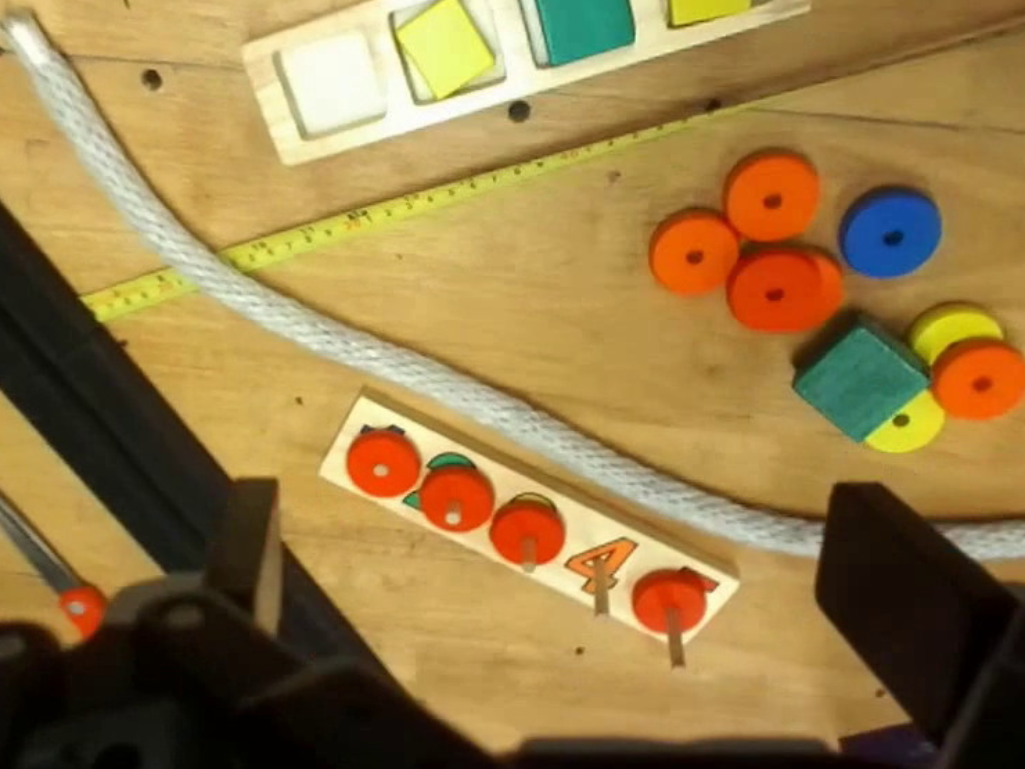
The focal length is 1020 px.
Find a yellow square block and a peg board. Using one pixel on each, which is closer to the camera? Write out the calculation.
Yellow square block: at (443, 45), depth ~ 40.2 cm
Peg board: at (597, 529), depth ~ 50.9 cm
Comparison: 40.2 < 50.9
Answer: yellow square block
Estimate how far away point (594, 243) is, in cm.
44.6
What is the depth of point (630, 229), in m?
0.44
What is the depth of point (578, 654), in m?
0.56
